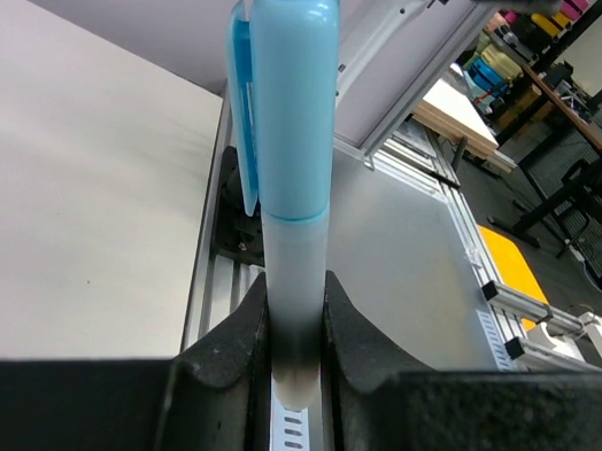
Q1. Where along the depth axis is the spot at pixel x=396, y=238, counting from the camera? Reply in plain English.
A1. It's roughly 75 cm from the lens.

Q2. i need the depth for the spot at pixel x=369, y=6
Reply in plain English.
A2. 46 cm or so.

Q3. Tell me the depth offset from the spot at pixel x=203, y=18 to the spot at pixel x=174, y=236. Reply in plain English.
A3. About -23 cm.

